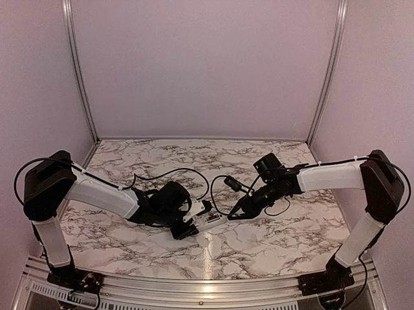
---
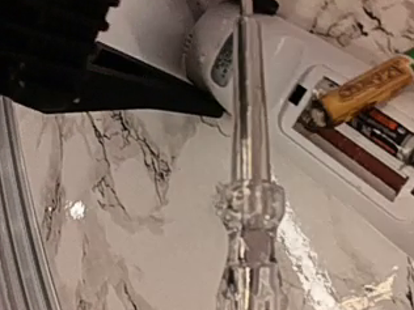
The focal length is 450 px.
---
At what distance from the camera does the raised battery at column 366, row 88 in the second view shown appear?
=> About 13.4 cm from the camera.
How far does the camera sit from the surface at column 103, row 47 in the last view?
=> I'd say 19.5 cm.
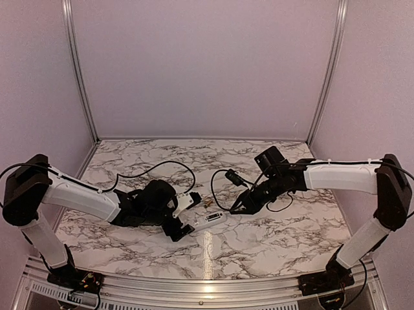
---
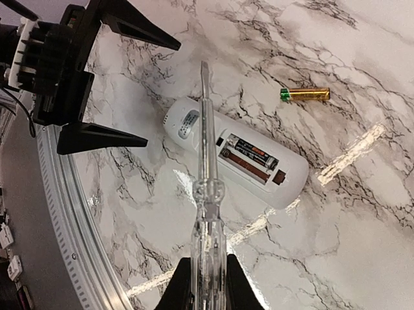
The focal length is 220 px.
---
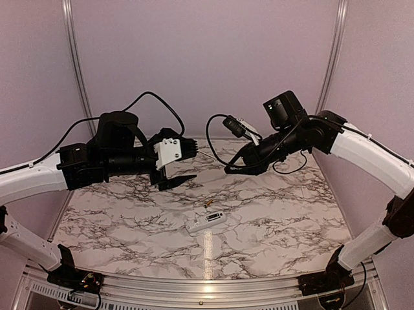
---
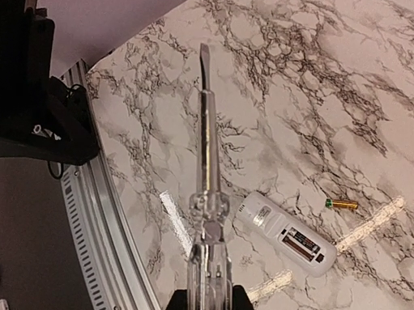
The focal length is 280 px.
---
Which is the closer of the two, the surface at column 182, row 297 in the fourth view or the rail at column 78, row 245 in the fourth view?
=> The closer one is the surface at column 182, row 297 in the fourth view.
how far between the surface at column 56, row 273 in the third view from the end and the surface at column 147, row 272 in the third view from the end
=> About 24.3 cm apart.
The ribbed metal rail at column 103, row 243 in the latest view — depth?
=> Roughly 43.6 cm.
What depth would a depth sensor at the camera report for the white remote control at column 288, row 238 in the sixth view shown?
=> The camera is 32.2 cm from the white remote control at column 288, row 238 in the sixth view shown.
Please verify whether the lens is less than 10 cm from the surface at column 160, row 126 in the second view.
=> No
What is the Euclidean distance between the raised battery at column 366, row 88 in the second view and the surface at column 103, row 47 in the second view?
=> I get 11.7 cm.
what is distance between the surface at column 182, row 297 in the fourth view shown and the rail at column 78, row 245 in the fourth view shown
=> I get 30.0 cm.
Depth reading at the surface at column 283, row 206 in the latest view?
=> Roughly 35.9 cm.
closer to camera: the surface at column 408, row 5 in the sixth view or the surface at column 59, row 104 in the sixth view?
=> The surface at column 59, row 104 in the sixth view is in front.
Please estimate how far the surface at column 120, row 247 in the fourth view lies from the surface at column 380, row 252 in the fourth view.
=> Straight line: 26.8 cm.
